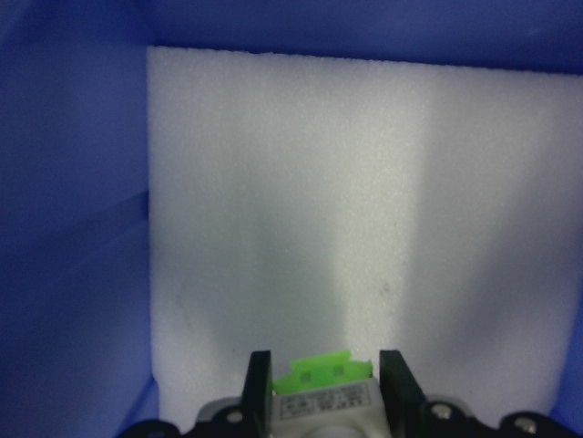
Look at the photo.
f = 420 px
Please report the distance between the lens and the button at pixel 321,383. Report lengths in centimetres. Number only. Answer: 14.4
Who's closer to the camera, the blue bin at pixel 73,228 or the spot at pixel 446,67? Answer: blue bin at pixel 73,228
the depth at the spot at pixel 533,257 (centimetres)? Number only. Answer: 18.5
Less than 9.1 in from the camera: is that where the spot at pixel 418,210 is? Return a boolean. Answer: true
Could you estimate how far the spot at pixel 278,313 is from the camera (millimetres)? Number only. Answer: 193
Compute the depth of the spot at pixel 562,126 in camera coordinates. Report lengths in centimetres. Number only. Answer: 17.3
